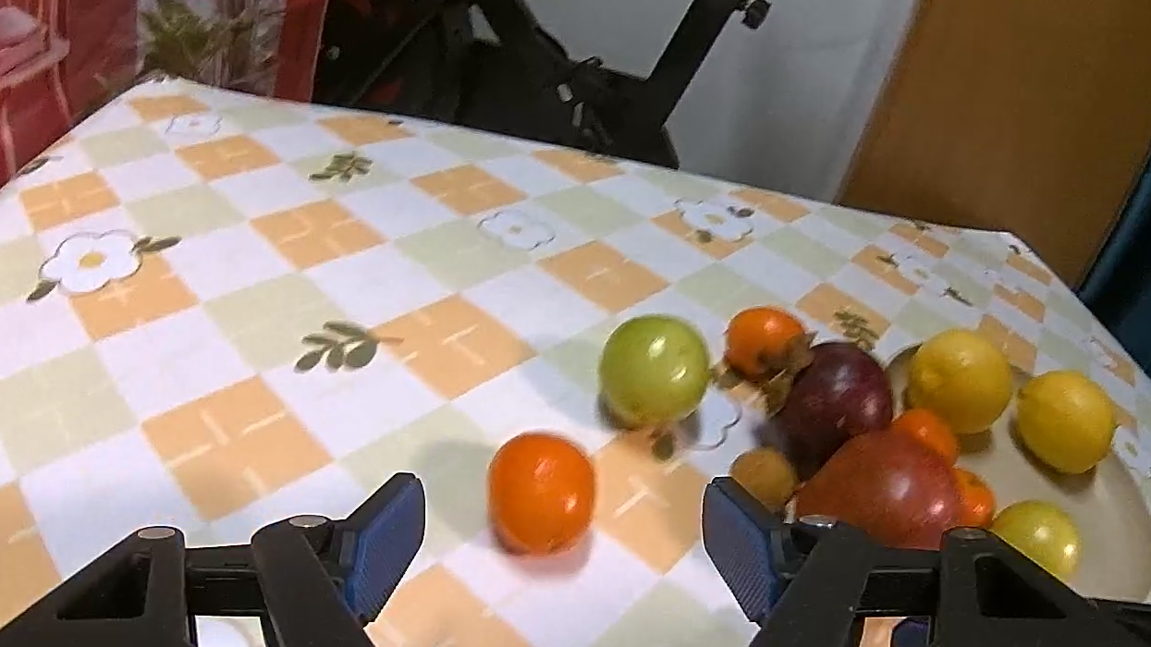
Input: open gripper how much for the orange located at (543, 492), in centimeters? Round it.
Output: 4
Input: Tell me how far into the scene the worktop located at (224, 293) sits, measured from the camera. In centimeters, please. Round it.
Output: 30
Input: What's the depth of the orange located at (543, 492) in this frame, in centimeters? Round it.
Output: 22
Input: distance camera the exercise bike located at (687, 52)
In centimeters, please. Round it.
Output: 100
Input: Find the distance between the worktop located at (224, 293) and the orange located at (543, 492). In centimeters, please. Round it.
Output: 18
